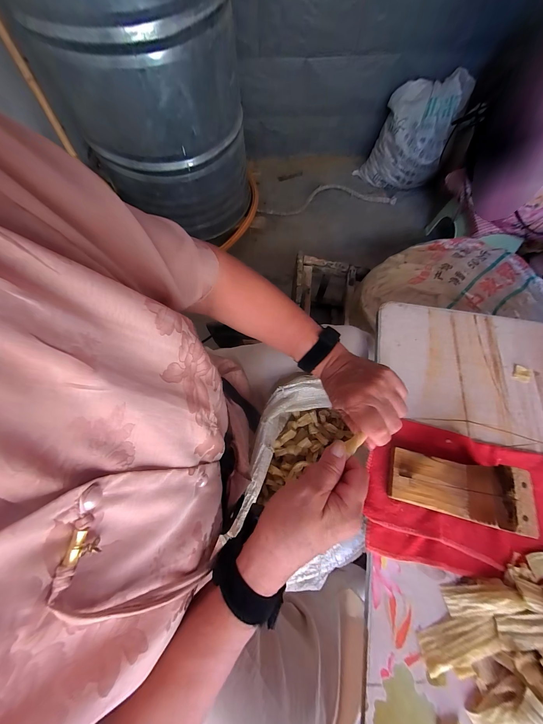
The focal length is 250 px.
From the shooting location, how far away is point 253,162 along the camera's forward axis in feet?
4.040

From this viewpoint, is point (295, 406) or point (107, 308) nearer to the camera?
point (107, 308)

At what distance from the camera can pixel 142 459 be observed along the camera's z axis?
176 mm

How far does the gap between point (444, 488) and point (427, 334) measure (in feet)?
0.740

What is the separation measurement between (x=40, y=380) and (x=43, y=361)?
0.010m

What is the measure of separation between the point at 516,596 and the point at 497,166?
1.105 meters

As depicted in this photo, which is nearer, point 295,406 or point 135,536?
point 135,536

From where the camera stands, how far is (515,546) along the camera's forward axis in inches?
11.12

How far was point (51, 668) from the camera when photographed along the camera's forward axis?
5.30 inches

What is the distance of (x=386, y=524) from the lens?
0.983 feet

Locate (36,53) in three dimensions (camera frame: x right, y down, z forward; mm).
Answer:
(-561, -737, 599)

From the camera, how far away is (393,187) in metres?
1.197

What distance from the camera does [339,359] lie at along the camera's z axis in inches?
12.79

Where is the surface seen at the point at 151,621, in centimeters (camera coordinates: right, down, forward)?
(-8.3, 18.0, 17.4)

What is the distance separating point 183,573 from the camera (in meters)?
0.197

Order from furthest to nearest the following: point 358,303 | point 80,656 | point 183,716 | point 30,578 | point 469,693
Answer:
point 358,303 > point 469,693 > point 183,716 > point 80,656 > point 30,578

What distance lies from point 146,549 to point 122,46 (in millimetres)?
943

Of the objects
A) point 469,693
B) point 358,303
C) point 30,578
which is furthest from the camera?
point 358,303

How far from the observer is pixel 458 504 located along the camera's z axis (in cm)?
29.3

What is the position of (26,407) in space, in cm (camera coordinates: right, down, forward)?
(-12.4, 2.3, 12.6)

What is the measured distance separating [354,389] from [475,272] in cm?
54.3

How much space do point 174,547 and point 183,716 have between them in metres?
0.114

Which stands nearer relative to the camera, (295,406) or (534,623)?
(534,623)
